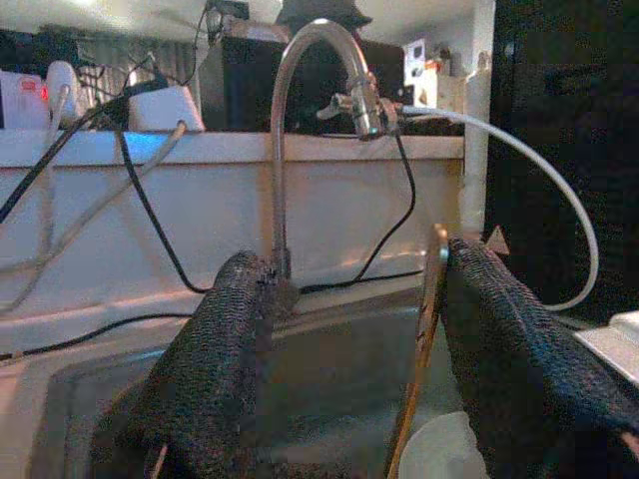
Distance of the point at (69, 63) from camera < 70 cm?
Yes
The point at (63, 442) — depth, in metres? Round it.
0.30 m
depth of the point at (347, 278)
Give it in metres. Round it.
0.63 m
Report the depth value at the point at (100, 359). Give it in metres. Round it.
0.41 m
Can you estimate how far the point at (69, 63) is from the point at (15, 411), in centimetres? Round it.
34 cm
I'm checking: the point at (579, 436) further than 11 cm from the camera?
No
